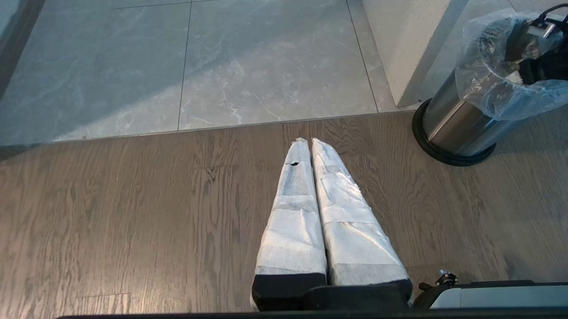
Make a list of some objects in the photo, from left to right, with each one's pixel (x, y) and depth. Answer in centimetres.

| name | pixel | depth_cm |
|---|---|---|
| metal trash can | [477, 105] | 60.9 |
| clear plastic bag | [493, 43] | 56.9 |

